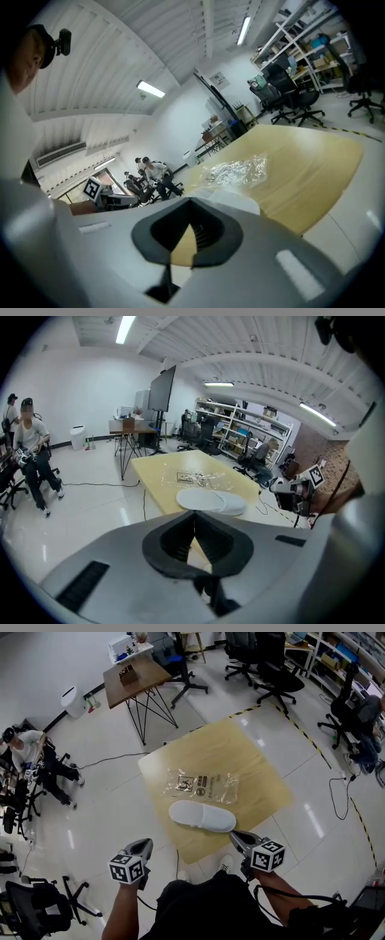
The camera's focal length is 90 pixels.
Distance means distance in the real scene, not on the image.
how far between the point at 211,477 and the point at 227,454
Just about 3.43 m.

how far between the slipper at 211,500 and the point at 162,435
Just about 3.51 m.

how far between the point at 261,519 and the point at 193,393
Just about 4.80 m.

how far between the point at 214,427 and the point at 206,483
Just about 2.98 m.

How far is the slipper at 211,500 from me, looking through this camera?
I'd estimate 0.33 m.

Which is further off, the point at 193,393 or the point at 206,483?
The more distant is the point at 193,393.

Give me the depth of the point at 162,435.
Somewhere near 3.32 m.

